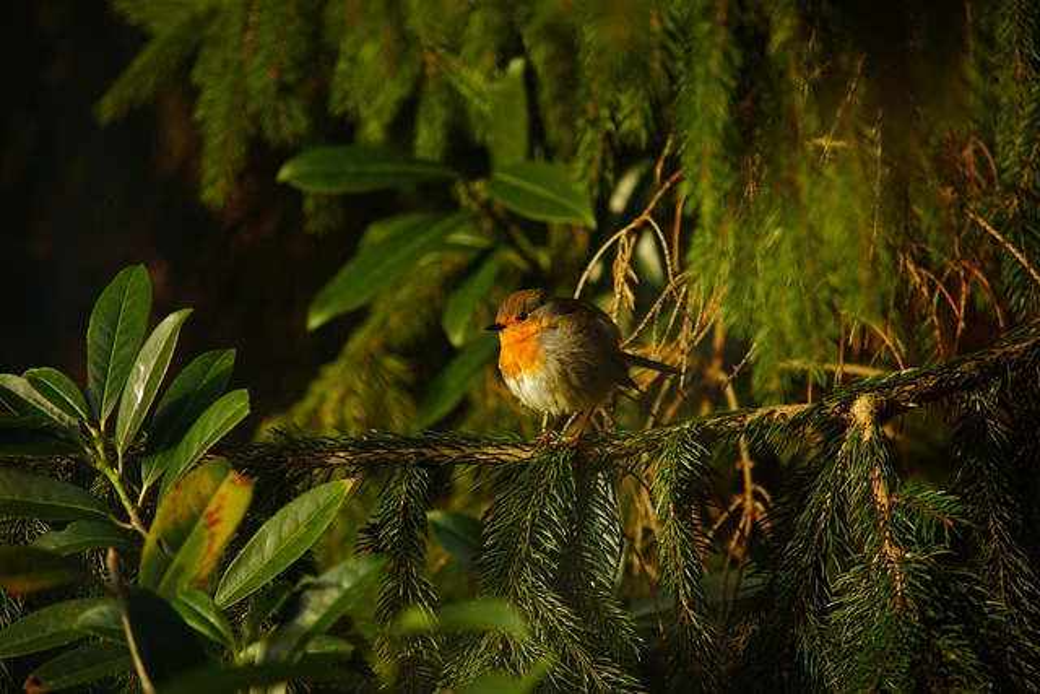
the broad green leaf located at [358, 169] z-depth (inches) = 46.5
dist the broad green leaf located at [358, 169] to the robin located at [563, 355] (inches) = 9.3
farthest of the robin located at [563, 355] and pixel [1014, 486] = robin located at [563, 355]
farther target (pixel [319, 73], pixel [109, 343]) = pixel [319, 73]
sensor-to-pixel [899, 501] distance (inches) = 31.0
